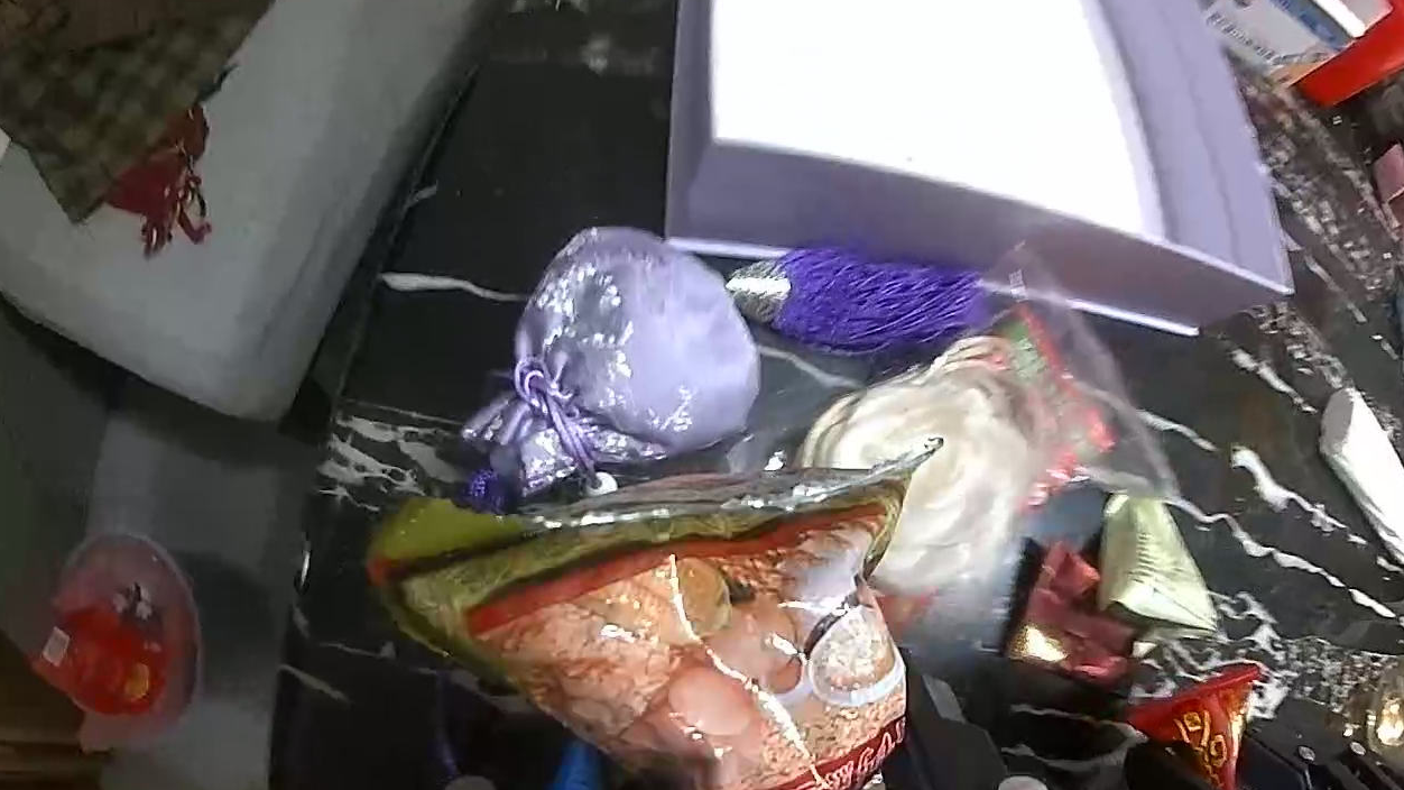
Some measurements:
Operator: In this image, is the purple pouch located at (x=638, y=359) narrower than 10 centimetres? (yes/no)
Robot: Yes.
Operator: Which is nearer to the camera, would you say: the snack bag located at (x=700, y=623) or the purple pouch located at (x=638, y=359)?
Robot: The snack bag.
